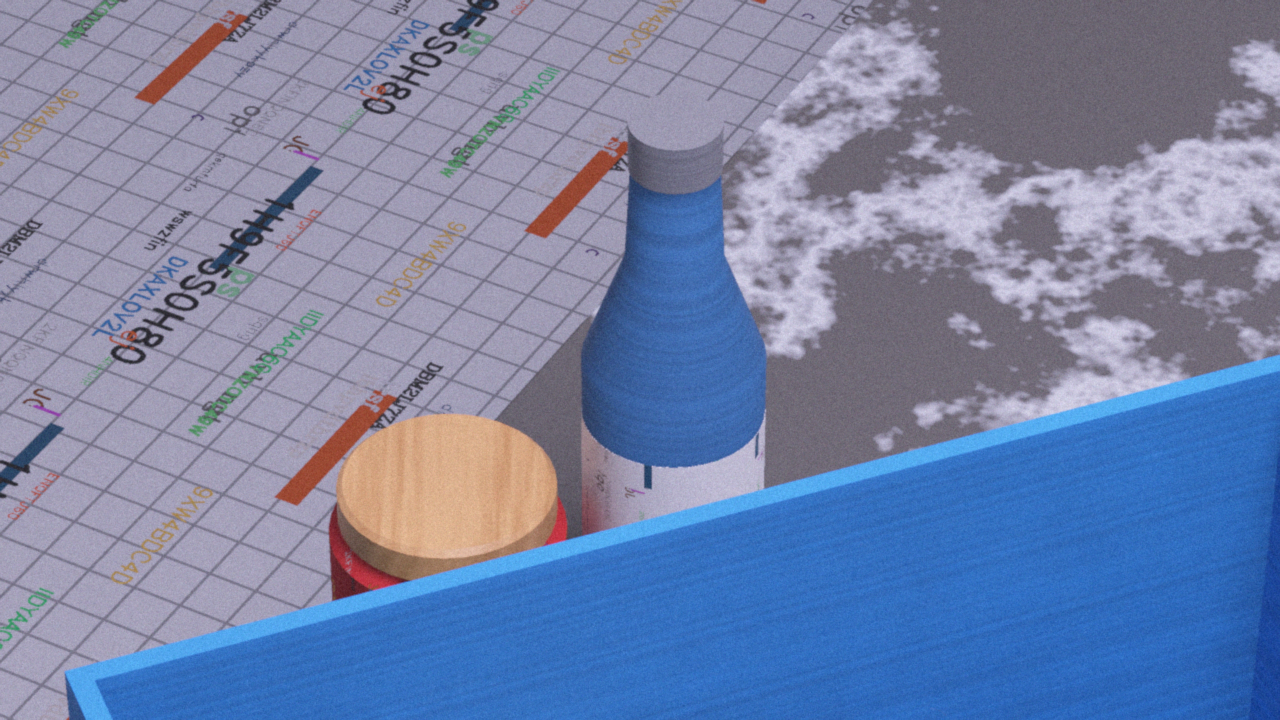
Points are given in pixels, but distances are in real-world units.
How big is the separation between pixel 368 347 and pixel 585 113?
11.36 inches

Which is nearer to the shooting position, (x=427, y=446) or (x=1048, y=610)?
(x=1048, y=610)

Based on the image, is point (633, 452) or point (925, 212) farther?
point (925, 212)

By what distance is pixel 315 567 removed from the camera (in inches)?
115.27

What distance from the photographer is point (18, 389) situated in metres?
3.06

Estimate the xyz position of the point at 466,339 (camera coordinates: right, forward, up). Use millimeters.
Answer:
(-111, 3099, 13)

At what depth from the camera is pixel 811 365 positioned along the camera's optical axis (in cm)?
177.5

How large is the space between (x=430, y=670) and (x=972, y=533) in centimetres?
16.9

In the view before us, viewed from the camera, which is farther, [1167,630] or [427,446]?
[427,446]

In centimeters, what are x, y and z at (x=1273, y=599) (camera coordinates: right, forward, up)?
(19.4, 147.6, -7.3)

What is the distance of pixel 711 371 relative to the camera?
5.039 ft

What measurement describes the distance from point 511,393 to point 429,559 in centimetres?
150.6

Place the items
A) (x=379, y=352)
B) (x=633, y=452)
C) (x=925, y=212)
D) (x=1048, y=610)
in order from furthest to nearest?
1. (x=379, y=352)
2. (x=925, y=212)
3. (x=633, y=452)
4. (x=1048, y=610)

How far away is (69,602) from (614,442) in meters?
1.40

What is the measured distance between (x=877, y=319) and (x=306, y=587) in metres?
1.17

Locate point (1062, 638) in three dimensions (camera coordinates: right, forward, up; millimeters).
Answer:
(128, 1460, -84)

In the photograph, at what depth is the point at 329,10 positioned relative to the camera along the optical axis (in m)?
3.38

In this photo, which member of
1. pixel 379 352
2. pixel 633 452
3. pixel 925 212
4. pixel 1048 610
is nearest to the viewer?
pixel 1048 610

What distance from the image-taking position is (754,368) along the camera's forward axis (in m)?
1.55

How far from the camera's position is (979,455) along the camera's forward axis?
4.588 feet

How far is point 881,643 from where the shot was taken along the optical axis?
143.1 cm

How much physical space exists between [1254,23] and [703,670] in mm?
625

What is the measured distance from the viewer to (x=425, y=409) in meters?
3.04
